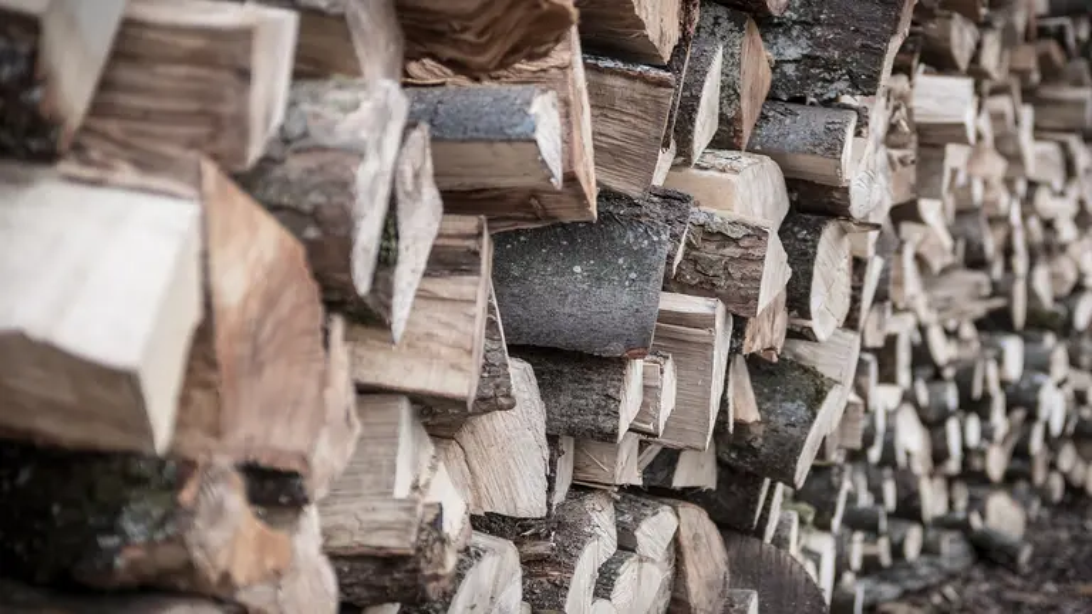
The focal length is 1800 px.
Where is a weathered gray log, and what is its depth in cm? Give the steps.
Position in the image: (585, 279)
Edge pixels: (501, 313), (670, 242)
Apparent size = √((670 - 501)² + (313 - 242)²) = 183 px
Real size ≈ 14.1 cm
Distance = focal length · real size / apparent size = 1800 · 14.1 / 183 = 138.7 cm
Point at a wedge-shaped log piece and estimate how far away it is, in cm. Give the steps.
Position in the image: (347, 188)
Edge pixels: (324, 83), (378, 319)
Apparent size = √((378 - 324)² + (319 - 83)²) = 242 px
Real size ≈ 13.8 cm
Distance = focal length · real size / apparent size = 1800 · 13.8 / 242 = 102.6 cm
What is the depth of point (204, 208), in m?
0.932
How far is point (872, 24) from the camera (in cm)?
167.8
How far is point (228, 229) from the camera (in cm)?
94.4
